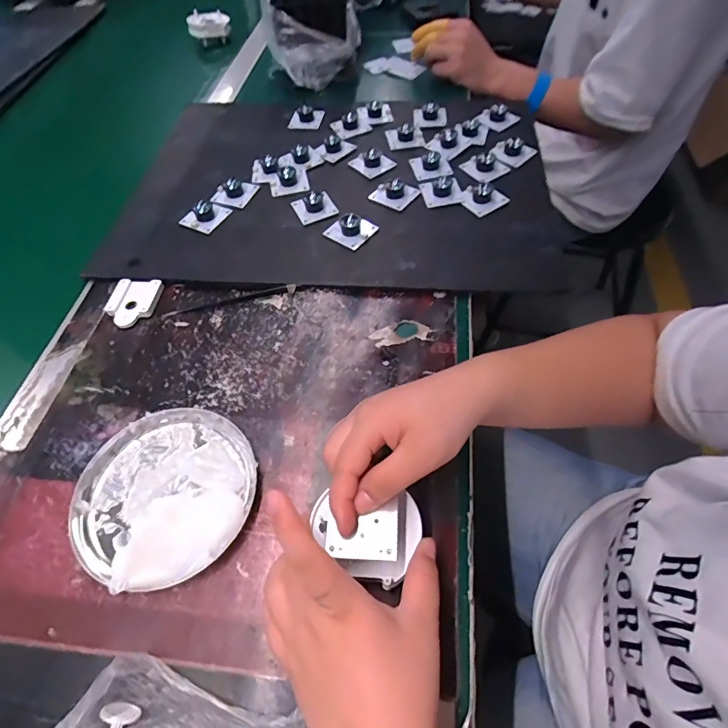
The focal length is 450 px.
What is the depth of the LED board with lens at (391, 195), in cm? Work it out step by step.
Endpoints: (367, 197), (420, 191)
Actual size ≈ 5.9 cm
Apparent size = √((420 − 367)² + (197 − 191)²) = 53 px
Distance from the camera = focal length × actual size ÷ apparent size = 450 × 5.9 ÷ 53 = 50.1 cm
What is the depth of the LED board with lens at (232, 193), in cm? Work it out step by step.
Endpoints: (210, 200), (259, 185)
Actual size ≈ 5.9 cm
Apparent size = √((259 − 210)² + (200 − 185)²) = 51 px
Distance from the camera = focal length × actual size ÷ apparent size = 450 × 5.9 ÷ 51 = 52.1 cm
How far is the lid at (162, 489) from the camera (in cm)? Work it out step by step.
Endpoints: (71, 500), (253, 500)
Actual size ≈ 13.2 cm
Apparent size = 253 − 71 = 182 px
Distance from the camera = focal length × actual size ÷ apparent size = 450 × 13.2 ÷ 182 = 32.6 cm
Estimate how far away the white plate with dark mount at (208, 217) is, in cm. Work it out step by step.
Endpoints: (178, 223), (232, 211)
Actual size ≈ 6.1 cm
Apparent size = √((232 − 178)² + (223 − 211)²) = 55 px
Distance from the camera = focal length × actual size ÷ apparent size = 450 × 6.1 ÷ 55 = 49.9 cm
